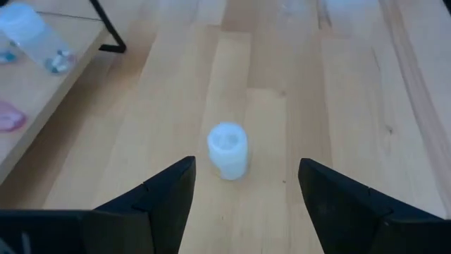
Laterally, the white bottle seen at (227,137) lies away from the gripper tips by one centimetre to the left.
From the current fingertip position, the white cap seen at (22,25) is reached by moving nineteen centimetres to the left, seven centimetres up and twelve centimetres forward.
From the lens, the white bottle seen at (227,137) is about eighteen centimetres away.
